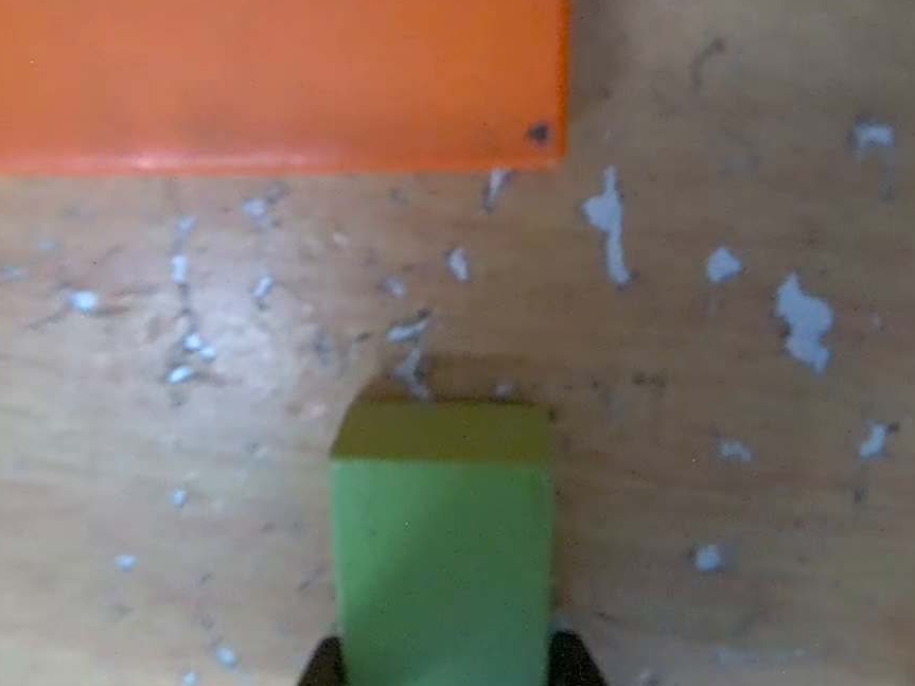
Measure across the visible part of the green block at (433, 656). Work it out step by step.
Physical span ≈ 2.4 cm
Opposite edges: (344, 656), (547, 656)
Span in pixels = 547 - 344 = 203 px
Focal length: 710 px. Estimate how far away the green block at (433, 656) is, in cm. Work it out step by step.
Depth = focal length × physical span / span in pixels = 710 × 2.4 / 203 = 8.4 cm
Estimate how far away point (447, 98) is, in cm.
6.3
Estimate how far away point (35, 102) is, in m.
0.066
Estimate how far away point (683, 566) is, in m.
0.092
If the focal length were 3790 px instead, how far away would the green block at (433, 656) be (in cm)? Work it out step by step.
Depth = focal length × physical span / span in pixels = 3790 × 2.4 / 203 = 44.8 cm
